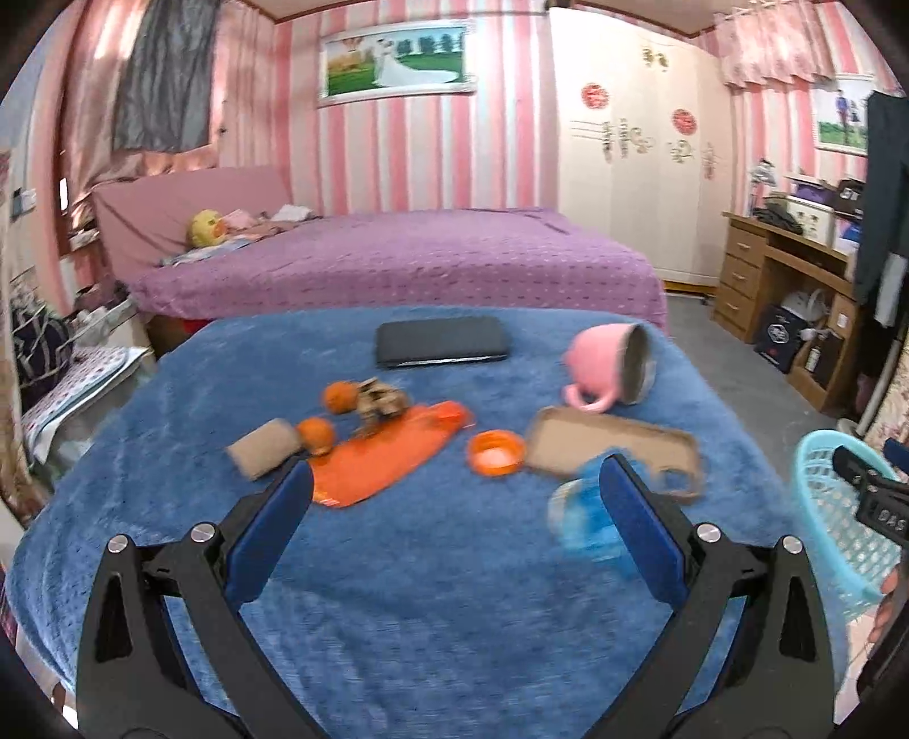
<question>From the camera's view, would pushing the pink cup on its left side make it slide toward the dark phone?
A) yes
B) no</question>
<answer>B)</answer>
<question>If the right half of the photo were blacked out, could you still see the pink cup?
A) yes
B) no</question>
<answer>B)</answer>
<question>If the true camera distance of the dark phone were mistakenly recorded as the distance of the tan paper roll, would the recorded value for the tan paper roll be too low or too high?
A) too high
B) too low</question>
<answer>A)</answer>
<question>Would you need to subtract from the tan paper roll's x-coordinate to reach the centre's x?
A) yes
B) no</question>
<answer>B)</answer>
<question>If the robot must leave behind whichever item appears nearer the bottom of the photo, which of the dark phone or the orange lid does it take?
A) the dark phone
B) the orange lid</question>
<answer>A)</answer>
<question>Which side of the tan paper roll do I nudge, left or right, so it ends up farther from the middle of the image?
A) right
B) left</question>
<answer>A)</answer>
